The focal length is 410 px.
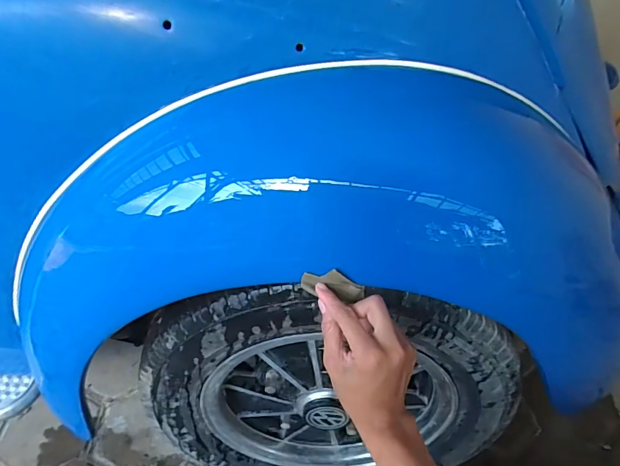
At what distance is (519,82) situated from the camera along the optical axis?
0.549 metres

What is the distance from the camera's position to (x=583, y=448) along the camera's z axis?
36.47 inches

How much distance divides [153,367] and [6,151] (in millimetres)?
328

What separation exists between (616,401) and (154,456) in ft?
3.642

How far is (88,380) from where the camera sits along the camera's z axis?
0.975 meters

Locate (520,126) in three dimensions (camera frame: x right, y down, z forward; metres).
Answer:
(0.296, -0.150, 0.573)

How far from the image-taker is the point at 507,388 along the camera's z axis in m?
0.589

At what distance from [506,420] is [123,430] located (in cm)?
78.5

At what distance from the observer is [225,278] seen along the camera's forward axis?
730 millimetres

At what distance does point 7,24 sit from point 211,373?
0.477 m

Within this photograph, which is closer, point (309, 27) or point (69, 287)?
point (309, 27)

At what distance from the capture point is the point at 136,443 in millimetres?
880

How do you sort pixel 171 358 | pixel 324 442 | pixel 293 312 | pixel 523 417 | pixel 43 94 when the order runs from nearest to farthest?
pixel 43 94 → pixel 293 312 → pixel 171 358 → pixel 324 442 → pixel 523 417

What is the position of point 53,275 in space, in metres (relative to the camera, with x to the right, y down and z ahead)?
(-0.337, 0.055, 0.535)

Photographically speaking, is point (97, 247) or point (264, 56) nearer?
point (264, 56)

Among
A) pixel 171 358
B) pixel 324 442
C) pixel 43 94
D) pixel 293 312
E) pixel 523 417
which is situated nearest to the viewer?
pixel 43 94

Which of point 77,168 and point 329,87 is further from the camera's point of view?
point 329,87

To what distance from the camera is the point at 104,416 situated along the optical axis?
0.927 meters

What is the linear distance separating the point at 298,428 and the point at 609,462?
706 mm

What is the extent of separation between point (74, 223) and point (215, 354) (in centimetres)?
25.0

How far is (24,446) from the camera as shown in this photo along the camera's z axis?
86.3 cm

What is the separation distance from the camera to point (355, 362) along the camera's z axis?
0.367m

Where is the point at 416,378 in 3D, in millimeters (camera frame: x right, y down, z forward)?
(189, 257, 724)
